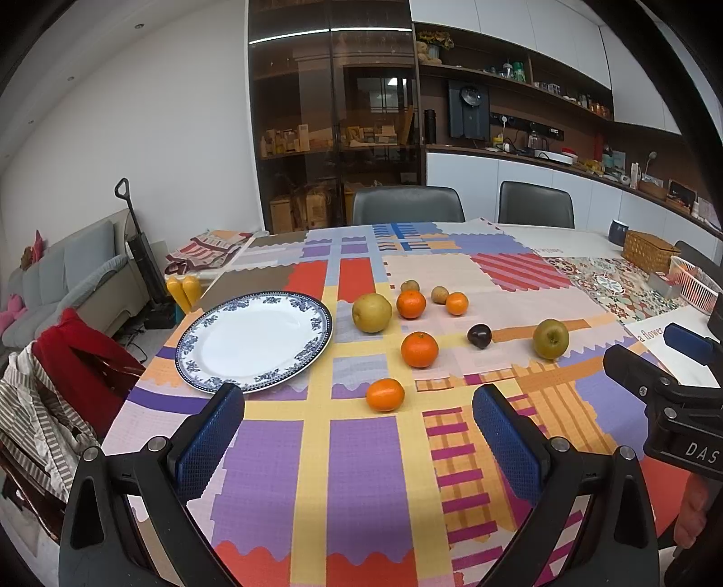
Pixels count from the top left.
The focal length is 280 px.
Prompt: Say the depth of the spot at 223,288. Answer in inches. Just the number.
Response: 19.1

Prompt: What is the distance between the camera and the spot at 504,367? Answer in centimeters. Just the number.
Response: 27.8

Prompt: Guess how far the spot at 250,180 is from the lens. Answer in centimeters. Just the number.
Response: 148.3

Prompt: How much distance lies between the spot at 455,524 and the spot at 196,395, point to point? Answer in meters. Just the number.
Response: 0.284

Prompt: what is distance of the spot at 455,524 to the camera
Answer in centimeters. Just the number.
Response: 14.6

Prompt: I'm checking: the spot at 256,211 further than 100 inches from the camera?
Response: No.

